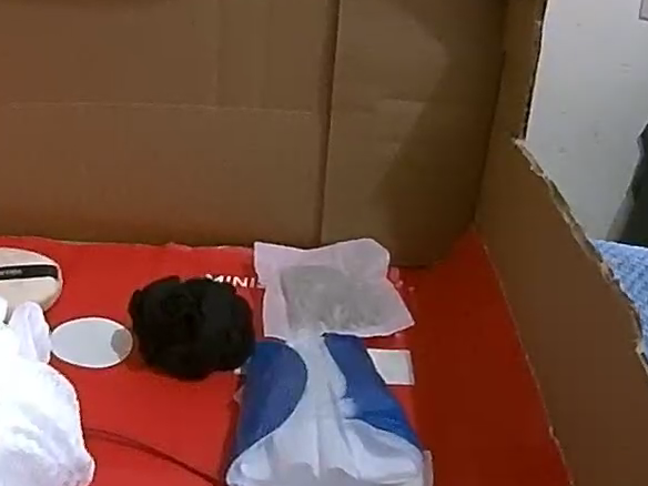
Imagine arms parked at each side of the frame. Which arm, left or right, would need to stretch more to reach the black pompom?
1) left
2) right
2
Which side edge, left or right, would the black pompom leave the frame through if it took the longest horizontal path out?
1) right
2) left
1
